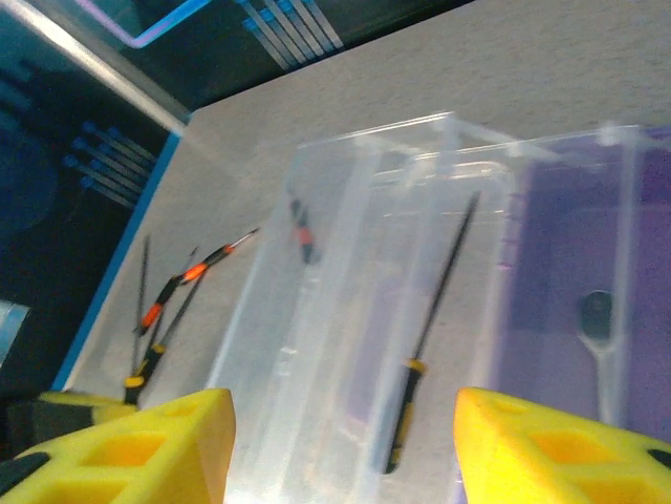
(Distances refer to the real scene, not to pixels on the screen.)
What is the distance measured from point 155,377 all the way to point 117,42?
0.587m

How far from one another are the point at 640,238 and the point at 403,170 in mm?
161

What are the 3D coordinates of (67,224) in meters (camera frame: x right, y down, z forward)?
(-0.472, -0.056, 0.712)

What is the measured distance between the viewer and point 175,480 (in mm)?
62

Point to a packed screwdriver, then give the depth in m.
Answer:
(404, 404), 0.218 m

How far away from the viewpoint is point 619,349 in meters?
0.245

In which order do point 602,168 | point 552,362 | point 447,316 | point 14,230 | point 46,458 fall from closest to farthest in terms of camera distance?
point 46,458 → point 602,168 → point 552,362 → point 447,316 → point 14,230

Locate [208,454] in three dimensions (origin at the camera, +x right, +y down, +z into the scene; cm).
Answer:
(-2.4, 3.7, 7.7)

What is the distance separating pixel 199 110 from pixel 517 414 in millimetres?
850

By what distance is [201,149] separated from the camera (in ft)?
2.355

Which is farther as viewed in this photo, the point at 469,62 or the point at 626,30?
the point at 469,62

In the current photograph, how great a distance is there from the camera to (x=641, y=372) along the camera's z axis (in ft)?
0.776

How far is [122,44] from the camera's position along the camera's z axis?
0.716 m

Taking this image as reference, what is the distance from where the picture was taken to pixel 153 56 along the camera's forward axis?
72.3cm

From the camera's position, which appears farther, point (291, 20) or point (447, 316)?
point (291, 20)

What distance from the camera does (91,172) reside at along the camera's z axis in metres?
0.743

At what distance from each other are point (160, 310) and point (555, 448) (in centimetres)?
57.2

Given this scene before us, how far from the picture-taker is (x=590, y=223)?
0.287 m
